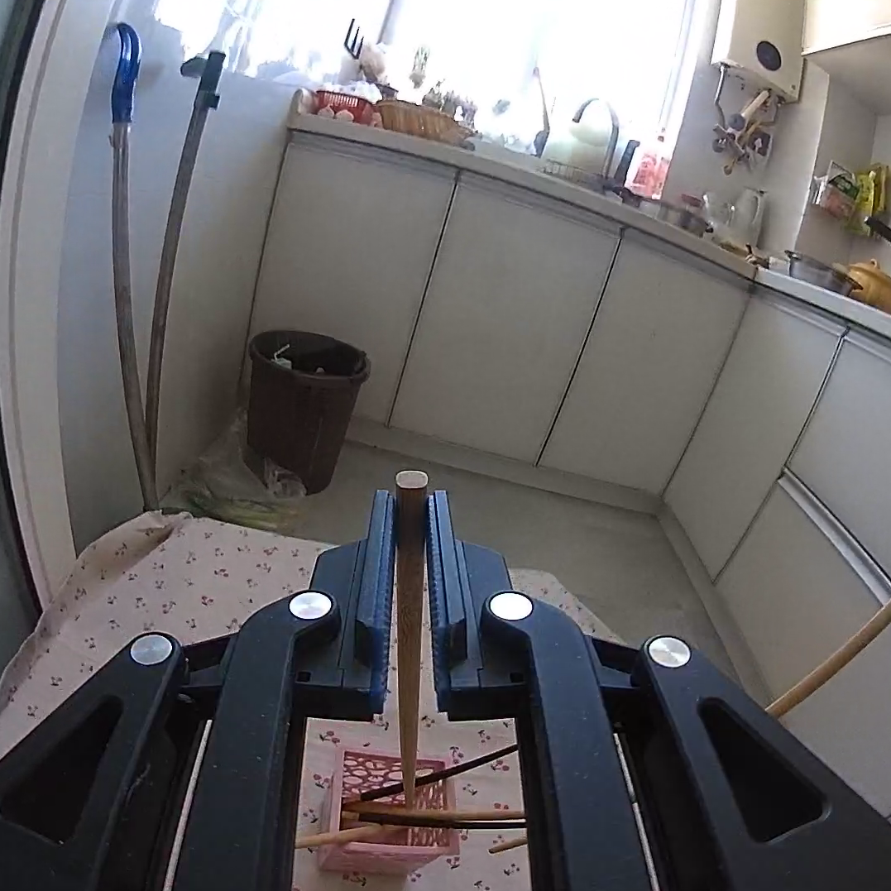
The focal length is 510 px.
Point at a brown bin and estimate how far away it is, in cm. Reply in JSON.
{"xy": [300, 404], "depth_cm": 96.9}
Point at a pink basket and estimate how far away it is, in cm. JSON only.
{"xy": [361, 769], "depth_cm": 26.9}
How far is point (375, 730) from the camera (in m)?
0.366
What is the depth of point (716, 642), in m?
0.899
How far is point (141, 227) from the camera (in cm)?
60.1
